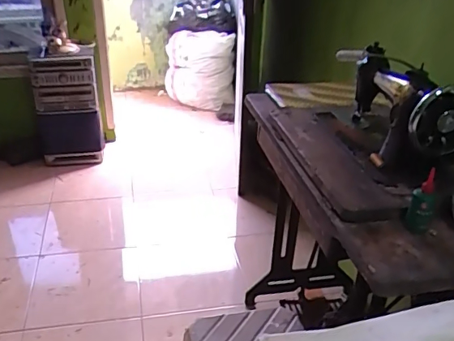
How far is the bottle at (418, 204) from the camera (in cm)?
81.2
